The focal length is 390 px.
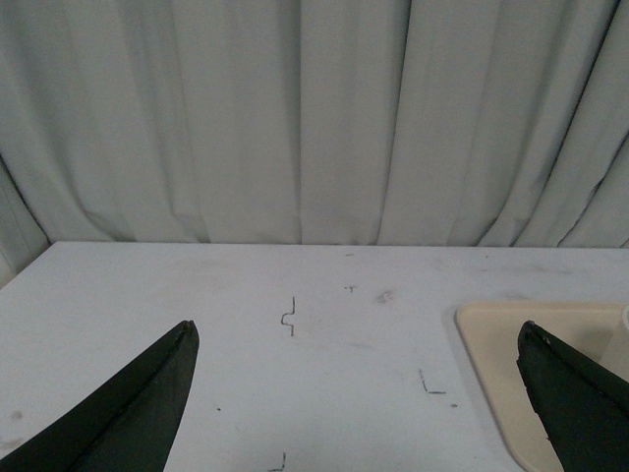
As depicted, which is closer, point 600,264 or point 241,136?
point 241,136

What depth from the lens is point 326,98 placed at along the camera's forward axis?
46.4cm

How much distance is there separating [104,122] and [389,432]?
1.557ft

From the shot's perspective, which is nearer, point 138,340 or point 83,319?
point 138,340

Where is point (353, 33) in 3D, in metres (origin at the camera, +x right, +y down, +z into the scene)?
(0.042, -0.226, 0.424)

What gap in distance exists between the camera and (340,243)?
60.8cm

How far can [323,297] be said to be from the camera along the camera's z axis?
509mm

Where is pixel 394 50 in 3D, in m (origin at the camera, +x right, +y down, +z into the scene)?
(0.090, -0.214, 0.436)

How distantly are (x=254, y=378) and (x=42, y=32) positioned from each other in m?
0.447

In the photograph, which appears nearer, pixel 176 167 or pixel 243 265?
pixel 176 167

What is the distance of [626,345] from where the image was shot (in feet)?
1.222

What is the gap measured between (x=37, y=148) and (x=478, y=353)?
593 millimetres

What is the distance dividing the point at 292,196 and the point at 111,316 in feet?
0.909

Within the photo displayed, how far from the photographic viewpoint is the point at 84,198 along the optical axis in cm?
56.0

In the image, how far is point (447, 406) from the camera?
370mm

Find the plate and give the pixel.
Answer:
(496, 365)

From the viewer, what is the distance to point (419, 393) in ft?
1.258

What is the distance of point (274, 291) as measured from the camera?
51.9 cm
